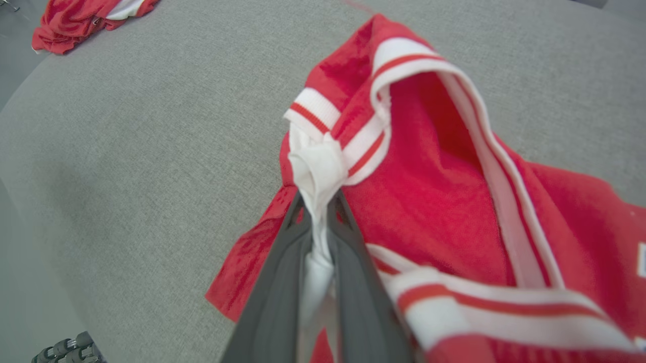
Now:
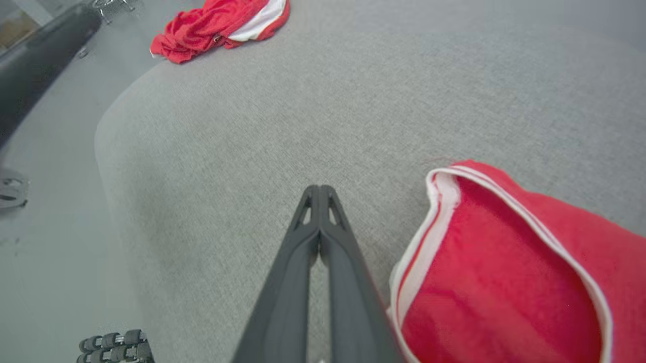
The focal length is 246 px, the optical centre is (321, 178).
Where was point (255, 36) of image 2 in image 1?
[134, 12]
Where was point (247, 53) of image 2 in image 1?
[128, 30]
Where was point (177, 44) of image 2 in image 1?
[55, 34]
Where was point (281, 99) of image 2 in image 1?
[163, 68]
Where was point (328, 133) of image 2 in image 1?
[206, 90]
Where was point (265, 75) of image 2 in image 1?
[147, 48]
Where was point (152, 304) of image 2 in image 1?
[70, 280]
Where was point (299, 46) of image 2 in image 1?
[178, 15]
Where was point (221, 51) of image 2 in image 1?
[104, 33]
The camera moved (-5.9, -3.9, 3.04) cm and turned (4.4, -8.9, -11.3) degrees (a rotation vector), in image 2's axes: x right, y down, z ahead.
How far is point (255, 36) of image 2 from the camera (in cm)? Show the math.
In image 1: (134, 12)
Lens distortion: too large to triangulate
Depth by eye: about 31.5 cm
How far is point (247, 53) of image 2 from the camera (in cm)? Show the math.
In image 1: (128, 30)
Lens distortion: too large to triangulate
Depth by eye: about 31.6 cm
